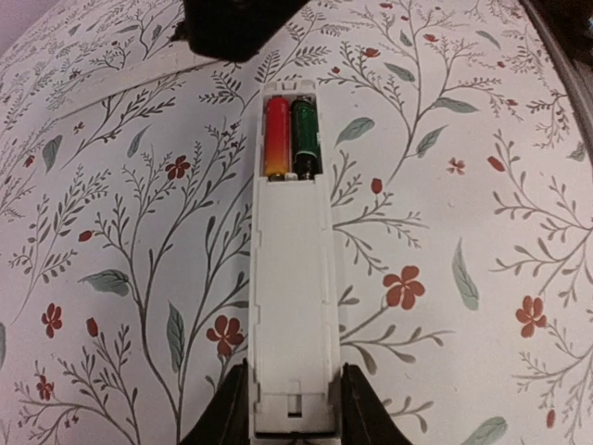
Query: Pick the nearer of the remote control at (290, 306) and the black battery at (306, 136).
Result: the remote control
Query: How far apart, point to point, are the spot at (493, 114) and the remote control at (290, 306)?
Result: ~0.163 metres
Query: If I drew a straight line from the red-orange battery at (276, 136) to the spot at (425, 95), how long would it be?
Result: ~0.100 metres
